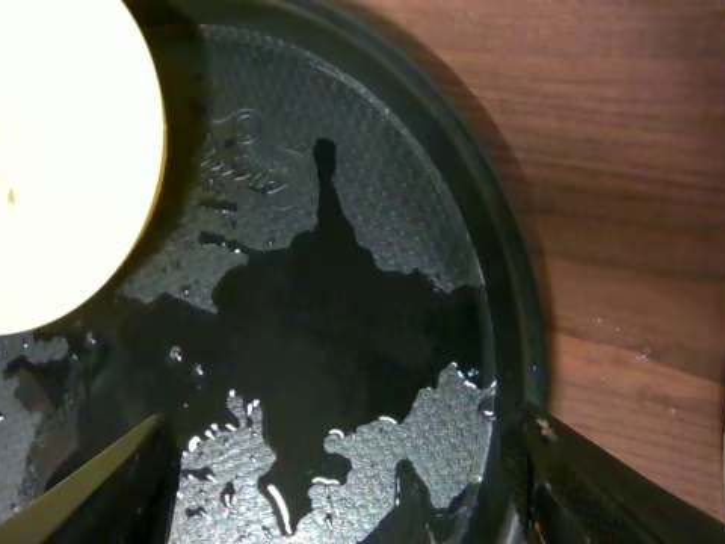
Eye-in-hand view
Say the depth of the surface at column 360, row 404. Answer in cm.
Roughly 20.5 cm.
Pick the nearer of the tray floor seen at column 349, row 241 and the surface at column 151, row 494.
The surface at column 151, row 494.
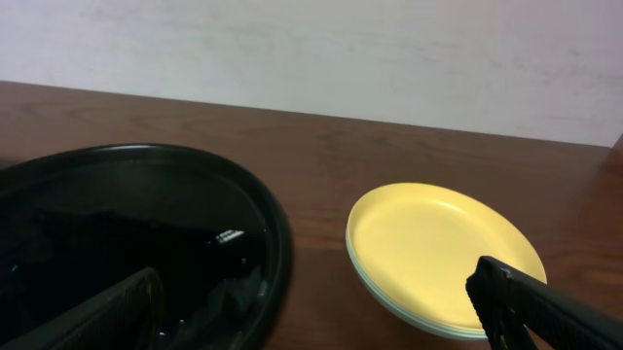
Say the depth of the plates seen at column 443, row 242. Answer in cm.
Roughly 34.0 cm.
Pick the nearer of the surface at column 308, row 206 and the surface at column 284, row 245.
The surface at column 284, row 245.
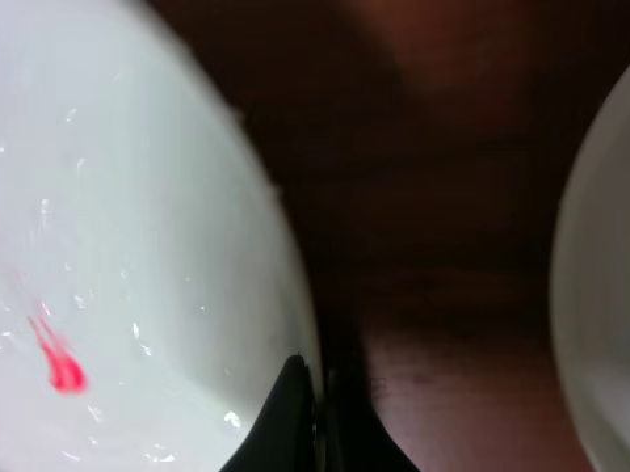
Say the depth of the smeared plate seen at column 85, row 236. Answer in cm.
Roughly 14.5 cm.
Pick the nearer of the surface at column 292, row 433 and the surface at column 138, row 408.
The surface at column 292, row 433.
